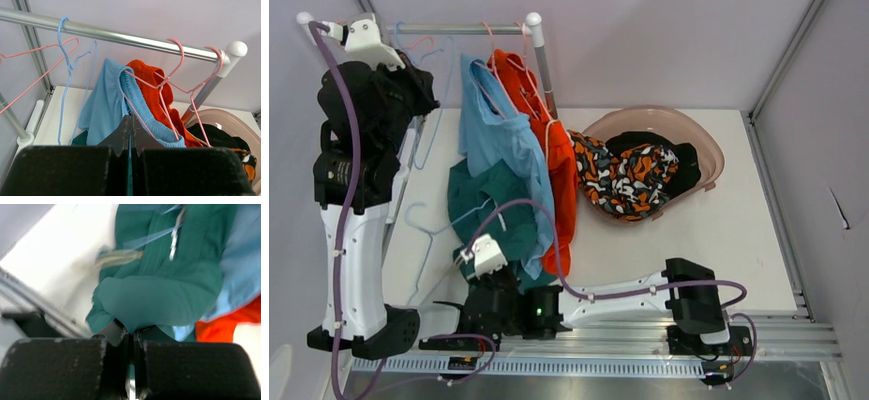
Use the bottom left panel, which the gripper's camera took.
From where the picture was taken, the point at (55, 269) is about fifteen inches away.
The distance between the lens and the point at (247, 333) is thirteen inches.
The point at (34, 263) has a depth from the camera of sixteen inches.
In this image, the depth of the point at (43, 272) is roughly fifteen inches.
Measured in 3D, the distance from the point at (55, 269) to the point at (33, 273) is two inches.
